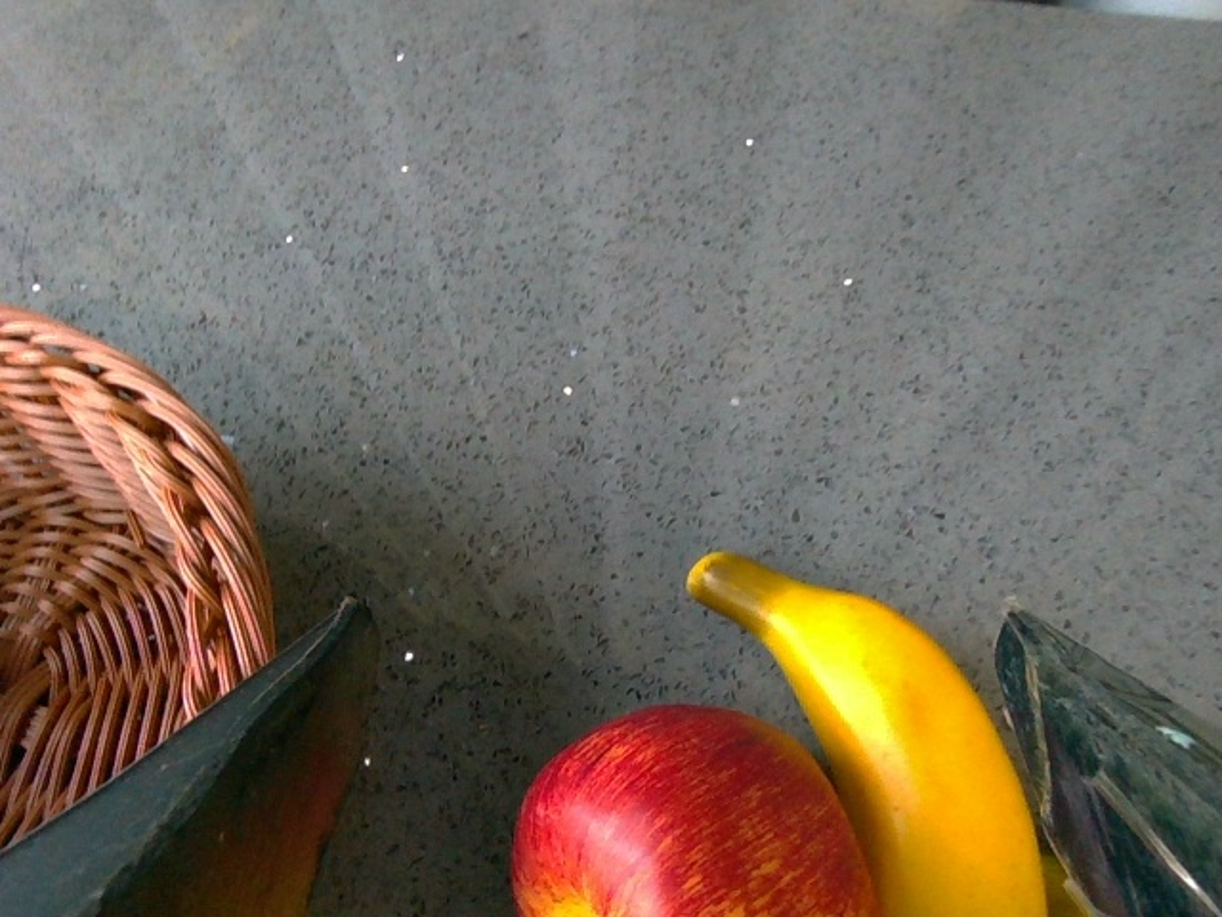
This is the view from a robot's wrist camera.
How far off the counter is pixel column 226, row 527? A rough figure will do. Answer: Pixel column 226, row 527 is 3 in above the counter.
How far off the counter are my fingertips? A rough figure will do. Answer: The fingertips are 5 in off the counter.
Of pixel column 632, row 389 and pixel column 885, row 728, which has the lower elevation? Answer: Of pixel column 632, row 389 and pixel column 885, row 728, pixel column 632, row 389 is lower.
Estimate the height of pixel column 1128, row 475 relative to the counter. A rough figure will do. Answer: Pixel column 1128, row 475 is 0 in above the counter.
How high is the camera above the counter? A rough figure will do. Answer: The camera is 9 in above the counter.
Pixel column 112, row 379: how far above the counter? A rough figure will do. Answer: Relative to the counter, the height of pixel column 112, row 379 is 3 in.
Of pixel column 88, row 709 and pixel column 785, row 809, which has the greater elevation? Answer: Of pixel column 88, row 709 and pixel column 785, row 809, pixel column 785, row 809 is higher.
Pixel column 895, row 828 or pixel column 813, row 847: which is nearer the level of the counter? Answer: Of pixel column 895, row 828 and pixel column 813, row 847, pixel column 895, row 828 is lower.
